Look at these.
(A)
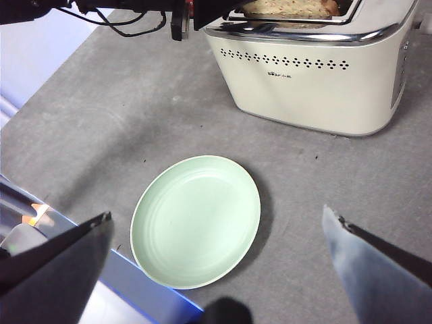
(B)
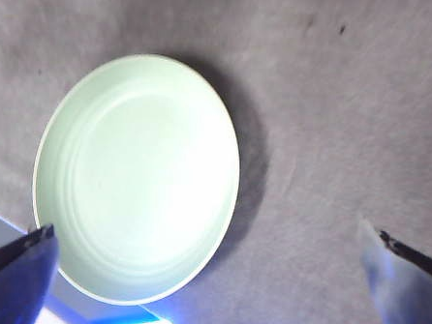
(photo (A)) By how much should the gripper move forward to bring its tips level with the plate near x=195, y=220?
about 10.6 inches
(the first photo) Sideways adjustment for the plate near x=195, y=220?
left 1.5 inches
